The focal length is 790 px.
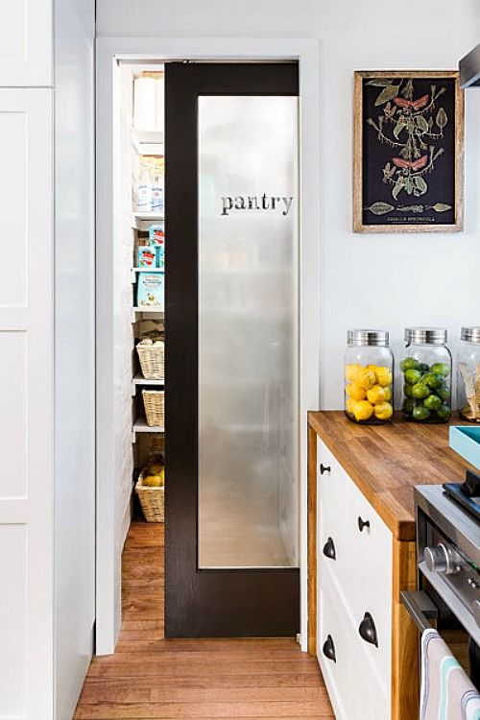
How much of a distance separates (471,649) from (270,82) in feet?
7.16

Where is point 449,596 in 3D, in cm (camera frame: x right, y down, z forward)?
(33, 38, 126)

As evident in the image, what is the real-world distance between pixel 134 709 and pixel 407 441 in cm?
120

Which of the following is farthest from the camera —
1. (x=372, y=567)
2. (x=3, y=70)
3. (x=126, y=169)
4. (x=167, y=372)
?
(x=126, y=169)

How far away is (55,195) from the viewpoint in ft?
6.98

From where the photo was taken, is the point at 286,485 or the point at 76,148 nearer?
the point at 76,148

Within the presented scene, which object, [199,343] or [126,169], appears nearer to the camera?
[199,343]

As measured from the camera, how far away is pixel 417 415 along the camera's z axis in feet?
8.32

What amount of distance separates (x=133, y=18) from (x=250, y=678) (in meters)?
2.31

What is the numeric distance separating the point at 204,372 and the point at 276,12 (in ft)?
4.29

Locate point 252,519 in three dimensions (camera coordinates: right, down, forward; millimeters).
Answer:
(45, 599, 2959)

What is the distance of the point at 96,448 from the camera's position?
9.29 feet

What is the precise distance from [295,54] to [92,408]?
1.44 metres

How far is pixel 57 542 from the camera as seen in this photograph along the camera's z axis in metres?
2.17

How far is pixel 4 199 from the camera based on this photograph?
2.11m

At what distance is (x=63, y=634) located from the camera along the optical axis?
228 centimetres

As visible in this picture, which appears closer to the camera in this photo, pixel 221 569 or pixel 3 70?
pixel 3 70

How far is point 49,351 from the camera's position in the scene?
6.94ft

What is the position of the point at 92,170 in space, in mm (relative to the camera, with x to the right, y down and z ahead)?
(-513, -660, 2750)

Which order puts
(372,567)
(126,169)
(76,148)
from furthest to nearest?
(126,169)
(76,148)
(372,567)

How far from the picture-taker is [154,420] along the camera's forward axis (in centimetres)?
443

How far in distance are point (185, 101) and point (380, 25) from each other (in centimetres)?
74

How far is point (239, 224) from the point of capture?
2.87 metres
